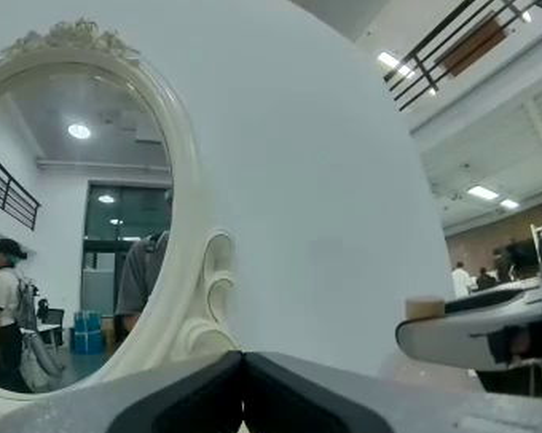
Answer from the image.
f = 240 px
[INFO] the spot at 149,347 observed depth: 23.2cm
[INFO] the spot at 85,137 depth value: 34.1cm
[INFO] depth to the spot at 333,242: 48.0cm
